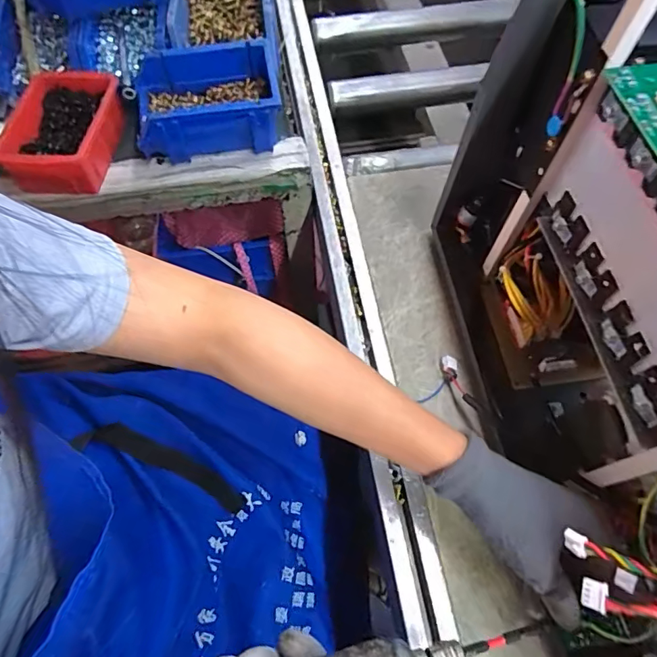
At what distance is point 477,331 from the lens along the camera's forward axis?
1.585 feet

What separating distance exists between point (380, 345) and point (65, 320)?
0.955 feet

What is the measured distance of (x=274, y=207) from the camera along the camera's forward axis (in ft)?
2.518

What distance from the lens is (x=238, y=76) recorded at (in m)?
0.560

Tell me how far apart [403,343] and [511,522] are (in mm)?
202

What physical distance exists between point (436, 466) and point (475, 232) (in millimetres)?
276

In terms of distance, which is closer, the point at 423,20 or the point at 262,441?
the point at 262,441

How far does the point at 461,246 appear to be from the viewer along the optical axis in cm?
51.3

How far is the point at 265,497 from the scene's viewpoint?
518 mm

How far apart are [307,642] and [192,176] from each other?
18.38 inches

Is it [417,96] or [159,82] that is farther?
[417,96]

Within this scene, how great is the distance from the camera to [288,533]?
1.718ft

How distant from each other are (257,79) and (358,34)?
1.015ft

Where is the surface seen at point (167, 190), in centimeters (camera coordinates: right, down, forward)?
(-18.2, -15.6, 54.5)

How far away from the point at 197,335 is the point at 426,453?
0.580 feet

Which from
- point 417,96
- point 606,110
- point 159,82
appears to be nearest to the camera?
point 606,110

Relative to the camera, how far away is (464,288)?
0.505 meters

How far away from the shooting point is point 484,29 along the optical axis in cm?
79.5

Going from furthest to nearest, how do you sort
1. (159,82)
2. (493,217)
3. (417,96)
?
(417,96), (159,82), (493,217)

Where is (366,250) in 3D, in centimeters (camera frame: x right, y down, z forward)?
(4.2, -8.6, 53.3)

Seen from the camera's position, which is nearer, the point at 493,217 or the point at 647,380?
the point at 647,380

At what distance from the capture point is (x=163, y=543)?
18.50 inches

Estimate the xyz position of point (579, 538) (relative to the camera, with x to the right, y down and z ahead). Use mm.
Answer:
(126, 105, 240)
